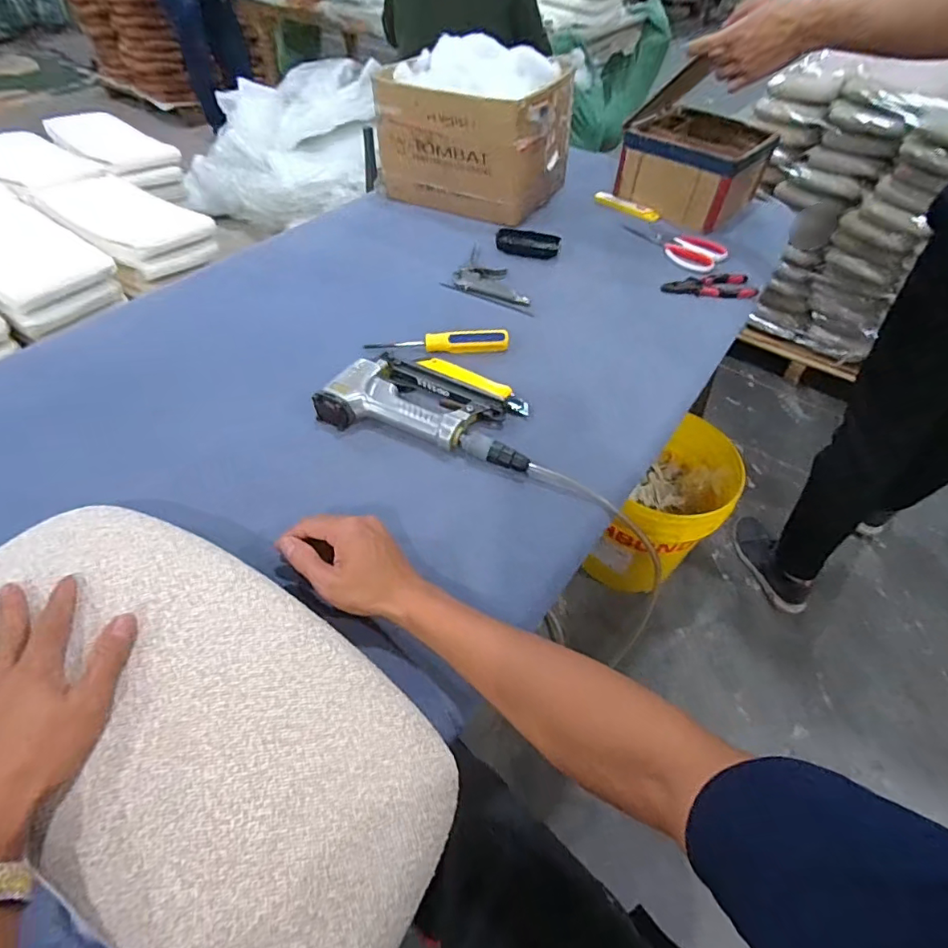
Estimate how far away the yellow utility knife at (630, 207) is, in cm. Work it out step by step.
Opposite edges: (594, 195), (659, 219)
Actual size parallel to the image plane ≈ 13.7 cm
Apparent size = √((659 - 594)² + (219 - 195)²) = 69 px
Focal length ≈ 510 px
Distance = focal length · actual size / apparent size = 510 · 13.7 / 69 = 101.3 cm
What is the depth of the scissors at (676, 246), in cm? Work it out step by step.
Opposite edges: (625, 229), (727, 249)
Actual size parallel to the image plane ≈ 18.2 cm
Apparent size = √((727 - 625)² + (249 - 229)²) = 104 px
Distance = focal length · actual size / apparent size = 510 · 18.2 / 104 = 89.2 cm
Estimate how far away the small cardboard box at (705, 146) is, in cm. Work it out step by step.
Opposite edges: (698, 58), (708, 234)
Actual size parallel to the image plane ≈ 35.0 cm
Apparent size = √((708 - 698)² + (234 - 58)²) = 176 px
Distance = focal length · actual size / apparent size = 510 · 35.0 / 176 = 101.4 cm
